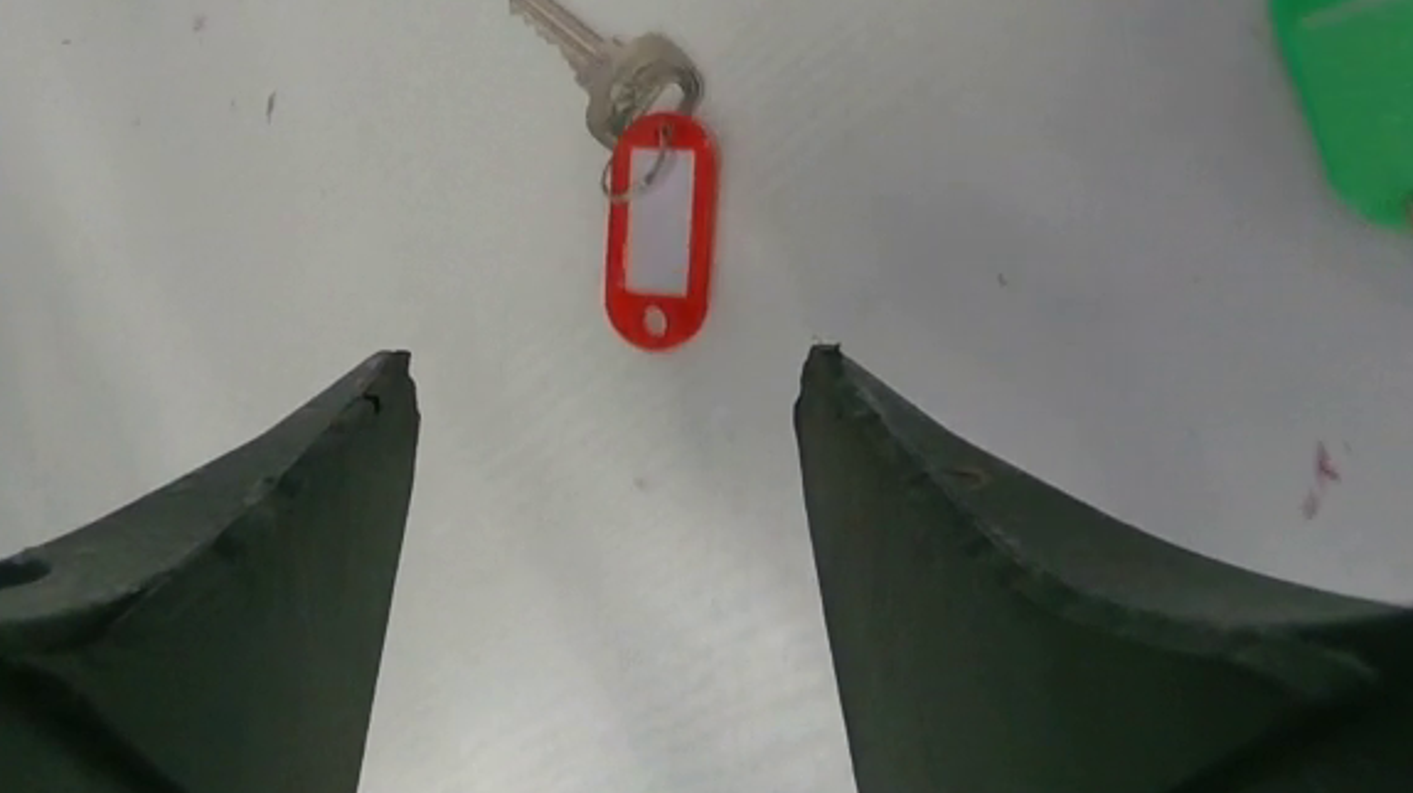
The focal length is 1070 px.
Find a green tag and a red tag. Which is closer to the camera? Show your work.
Green tag: at (1362, 18), depth ≈ 16.3 cm
Red tag: at (668, 166), depth ≈ 21.8 cm
Depths: 16.3 < 21.8
Closer to the camera: green tag
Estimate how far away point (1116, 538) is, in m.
0.084
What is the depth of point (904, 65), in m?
0.198
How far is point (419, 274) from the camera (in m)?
0.249
